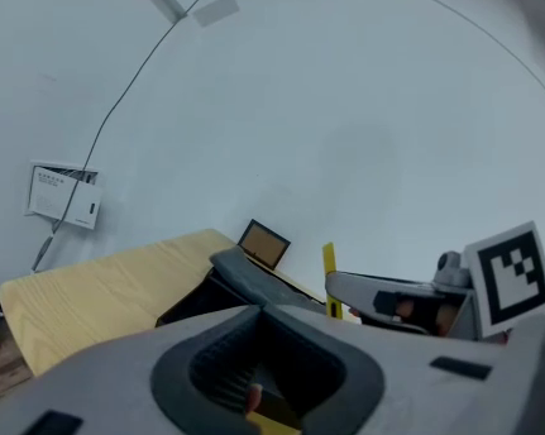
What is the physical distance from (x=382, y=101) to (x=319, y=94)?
21.3 cm

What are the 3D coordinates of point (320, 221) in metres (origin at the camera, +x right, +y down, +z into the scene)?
(0.153, 0.015, 0.601)

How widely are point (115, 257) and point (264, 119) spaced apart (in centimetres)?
58.2

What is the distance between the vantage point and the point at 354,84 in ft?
1.763

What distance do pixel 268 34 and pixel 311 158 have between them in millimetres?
540

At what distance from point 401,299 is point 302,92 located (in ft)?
2.139

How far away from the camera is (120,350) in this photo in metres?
0.051

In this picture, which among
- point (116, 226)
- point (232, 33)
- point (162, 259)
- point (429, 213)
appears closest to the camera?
point (162, 259)

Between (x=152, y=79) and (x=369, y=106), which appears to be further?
(x=152, y=79)

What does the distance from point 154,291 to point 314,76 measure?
757 millimetres

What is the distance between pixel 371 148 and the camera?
0.551 metres

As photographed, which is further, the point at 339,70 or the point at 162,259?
the point at 339,70

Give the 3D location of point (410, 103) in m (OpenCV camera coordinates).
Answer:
(0.471, -0.376, 0.510)

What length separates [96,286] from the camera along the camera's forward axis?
216 millimetres

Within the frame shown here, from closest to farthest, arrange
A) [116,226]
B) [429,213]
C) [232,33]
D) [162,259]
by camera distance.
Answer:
1. [162,259]
2. [429,213]
3. [232,33]
4. [116,226]

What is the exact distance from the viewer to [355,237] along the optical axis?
1.917ft

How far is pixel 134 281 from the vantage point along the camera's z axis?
0.275m

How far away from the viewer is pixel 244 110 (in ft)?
1.998

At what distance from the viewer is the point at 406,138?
0.526m

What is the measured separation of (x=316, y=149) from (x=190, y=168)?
0.459 m

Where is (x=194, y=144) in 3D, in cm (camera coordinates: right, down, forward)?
(-29.3, -27.5, 65.3)

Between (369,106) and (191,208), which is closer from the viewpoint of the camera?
(369,106)

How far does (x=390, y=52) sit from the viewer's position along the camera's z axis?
0.498 m
